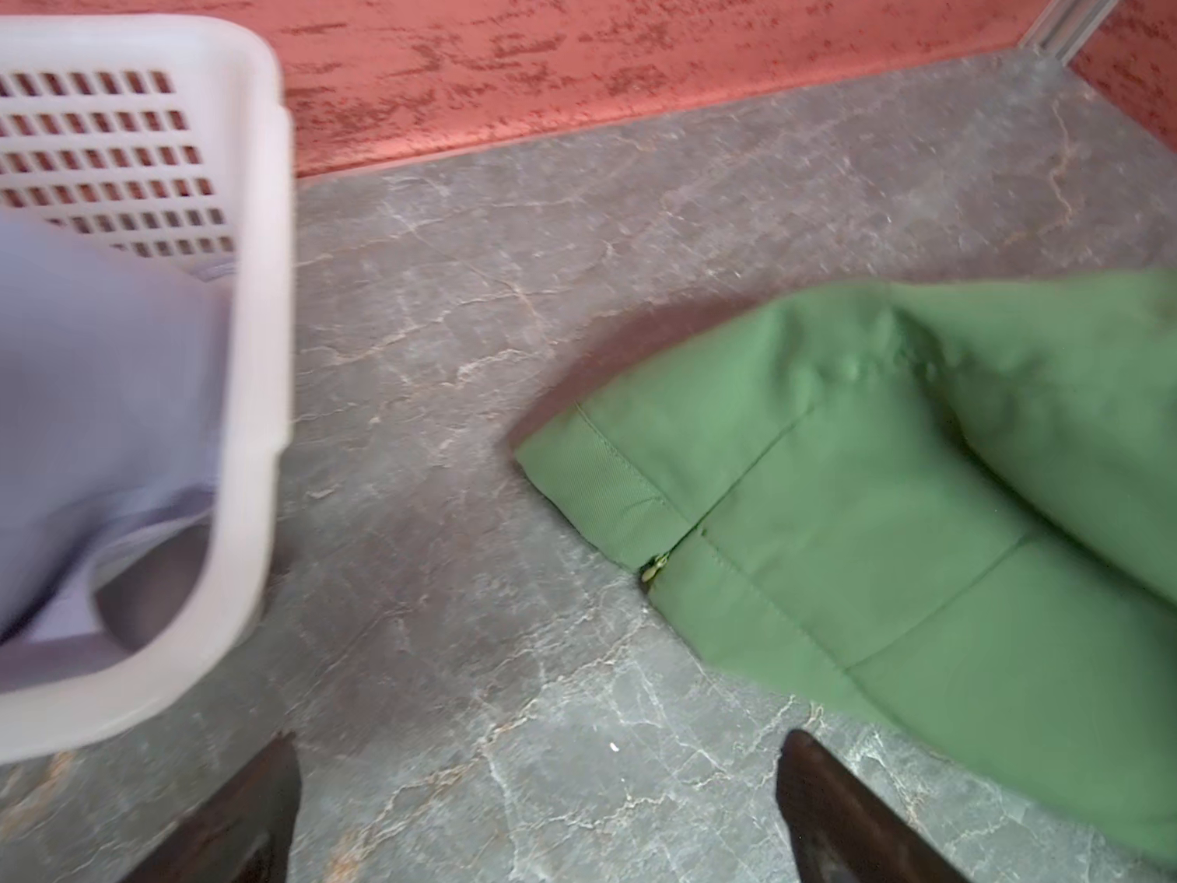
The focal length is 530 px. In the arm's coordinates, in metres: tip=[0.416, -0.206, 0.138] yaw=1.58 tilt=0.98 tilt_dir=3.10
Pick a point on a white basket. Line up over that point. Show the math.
White basket: at (117, 124)
Where the gripper would land: (514, 768)
Error right in the image ≈ -0.187 m
Error up in the image ≈ 0.237 m
Image right, in the arm's axes = (cos(yaw), sin(yaw)) = (cos(1.58), sin(1.58)) = (-0.009, 1.000)
Image up, in the arm's axes = (-sin(yaw), cos(yaw)) = (-1.000, -0.009)
Move = error right × image right + error up × image up = -0.187 × (-0.009, 1.000) + 0.237 × (-1.000, -0.009) = (-0.235, -0.189) m
Target = tip + move = (0.416, -0.206) + (-0.235, -0.189) = (0.181, -0.395) m
Distance to move = √((-0.235)² + (-0.189)²) = 0.302 m
Lined up to begin with (within 0.02 m)? 0.302 ≥ 0.02, so no
